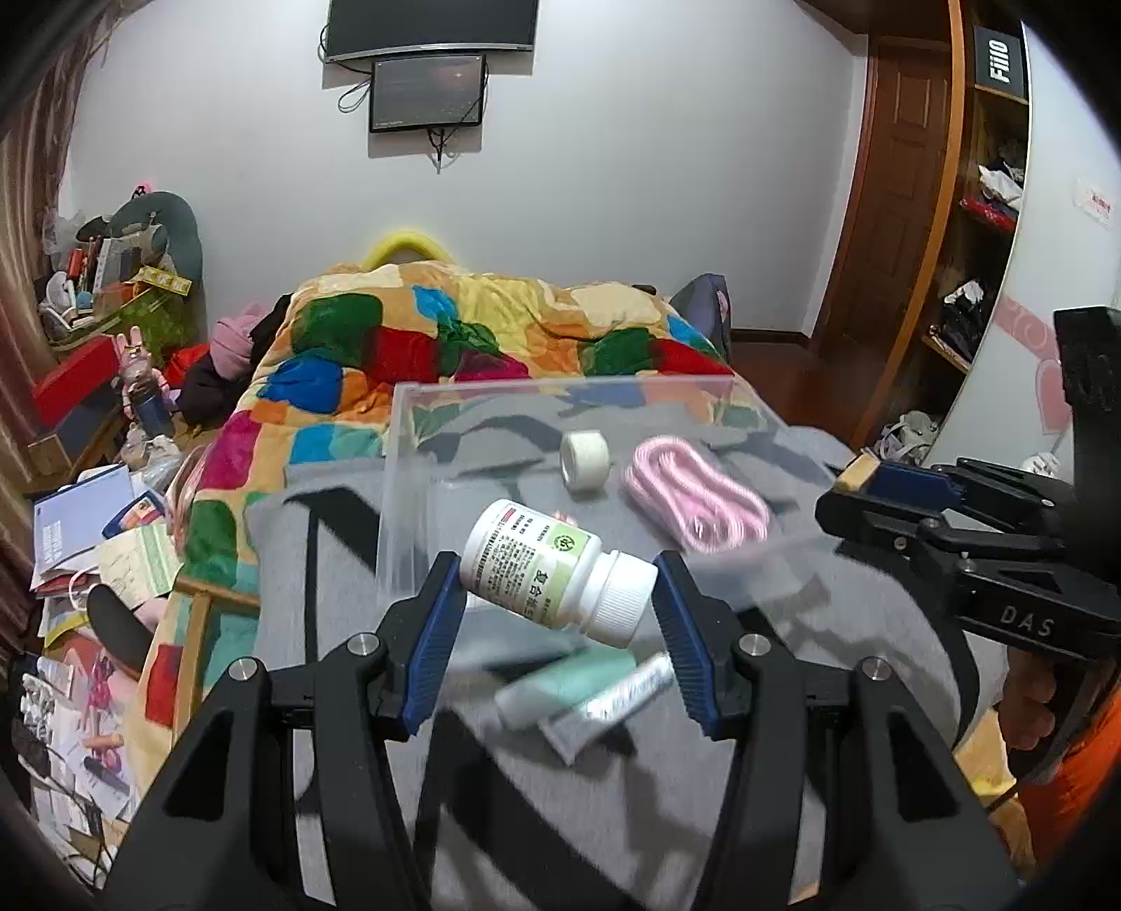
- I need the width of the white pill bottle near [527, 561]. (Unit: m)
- 0.027m
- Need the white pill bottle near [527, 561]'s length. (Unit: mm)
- 49mm
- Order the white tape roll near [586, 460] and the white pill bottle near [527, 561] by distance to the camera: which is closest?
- the white pill bottle
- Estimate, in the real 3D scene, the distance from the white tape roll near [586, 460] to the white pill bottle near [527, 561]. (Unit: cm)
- 18.1cm
